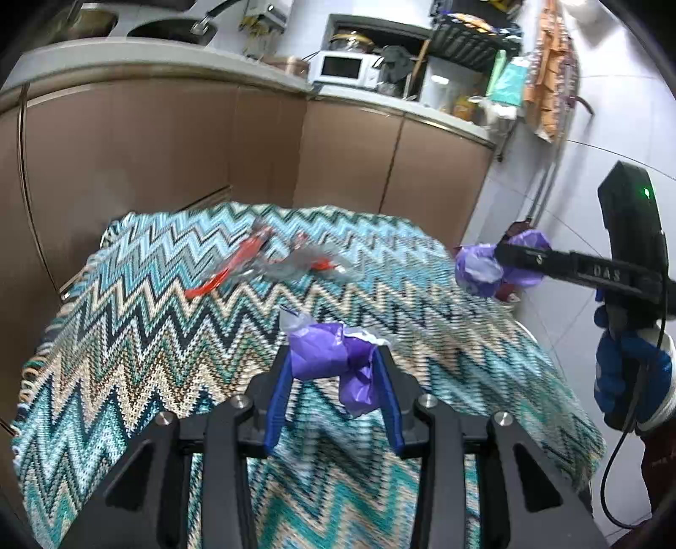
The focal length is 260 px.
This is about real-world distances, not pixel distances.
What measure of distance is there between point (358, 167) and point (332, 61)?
0.913 m

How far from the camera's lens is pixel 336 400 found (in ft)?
0.640

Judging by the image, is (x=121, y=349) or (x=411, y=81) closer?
(x=121, y=349)

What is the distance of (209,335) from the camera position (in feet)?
0.717

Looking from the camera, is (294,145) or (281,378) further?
(294,145)

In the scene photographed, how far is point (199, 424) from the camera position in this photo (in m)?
0.065

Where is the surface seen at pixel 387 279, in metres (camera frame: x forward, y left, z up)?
(0.347, -0.071, 0.007)

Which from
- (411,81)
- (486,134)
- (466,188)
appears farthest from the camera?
(411,81)

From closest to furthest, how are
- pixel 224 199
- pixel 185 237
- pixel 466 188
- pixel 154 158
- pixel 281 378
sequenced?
pixel 281 378, pixel 185 237, pixel 154 158, pixel 224 199, pixel 466 188

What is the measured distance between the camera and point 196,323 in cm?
22.5

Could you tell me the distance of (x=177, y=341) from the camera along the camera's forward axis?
0.665 ft

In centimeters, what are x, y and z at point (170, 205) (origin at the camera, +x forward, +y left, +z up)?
(47.1, 36.4, 17.6)

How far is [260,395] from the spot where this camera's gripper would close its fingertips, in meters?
0.055

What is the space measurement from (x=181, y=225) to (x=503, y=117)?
3.508ft

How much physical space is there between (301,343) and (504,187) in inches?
44.15

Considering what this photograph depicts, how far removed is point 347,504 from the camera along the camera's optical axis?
0.127 meters

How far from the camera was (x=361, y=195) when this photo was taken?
1.222 m

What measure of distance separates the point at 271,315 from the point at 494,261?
0.210 metres

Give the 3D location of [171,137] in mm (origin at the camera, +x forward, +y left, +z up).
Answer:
(389, 333, 302)

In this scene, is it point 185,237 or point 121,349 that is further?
point 185,237

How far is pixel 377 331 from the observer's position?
26.8 cm

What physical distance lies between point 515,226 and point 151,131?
107.5 cm

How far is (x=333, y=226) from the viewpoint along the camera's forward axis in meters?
0.445

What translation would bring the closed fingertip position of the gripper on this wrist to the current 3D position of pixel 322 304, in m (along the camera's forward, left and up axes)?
(0.155, 0.013, 0.013)

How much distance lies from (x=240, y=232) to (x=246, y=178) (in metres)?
0.501

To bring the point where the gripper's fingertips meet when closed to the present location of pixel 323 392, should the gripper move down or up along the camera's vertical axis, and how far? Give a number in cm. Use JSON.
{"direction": "down", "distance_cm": 5.3}

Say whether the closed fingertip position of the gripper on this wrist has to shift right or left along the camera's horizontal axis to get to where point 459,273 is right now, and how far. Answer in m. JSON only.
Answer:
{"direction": "right", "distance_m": 0.087}
